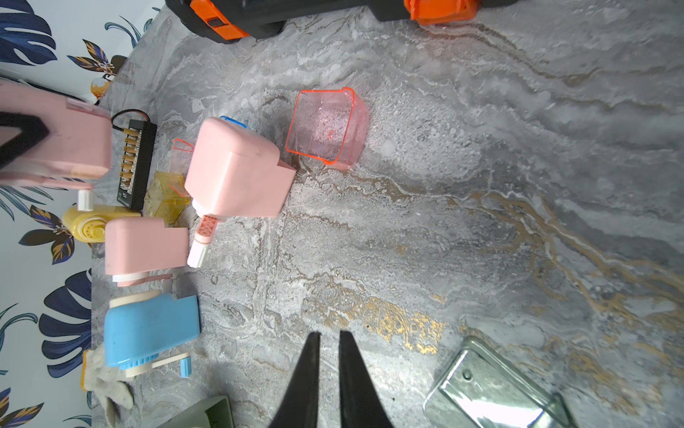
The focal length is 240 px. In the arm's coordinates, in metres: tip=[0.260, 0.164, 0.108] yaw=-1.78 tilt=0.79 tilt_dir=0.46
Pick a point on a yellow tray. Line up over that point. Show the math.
Yellow tray: pixel (166, 196)
Spot straight below the gripper: (403, 298)
Offset right in the picture ≈ -0.303 m
Offset up in the picture ≈ 0.094 m
Picture right, in the arm's axes = (cos(yaw), sin(yaw)) = (cos(-1.78), sin(-1.78)) = (-0.208, -0.978)
Picture up, in the arm's axes = (-sin(yaw), cos(yaw)) = (0.978, -0.208)
Move = offset right × picture right + offset up × picture up = -0.303 × (-0.208, -0.978) + 0.094 × (0.978, -0.208) = (0.155, 0.277) m
Goal = tip + move = (0.260, 0.164) + (0.155, 0.277) = (0.415, 0.441) m
Length of the move = √(0.155² + 0.277²) = 0.317 m
Lined up to begin with (within 0.02 m)? 0.317 ≥ 0.02, so no
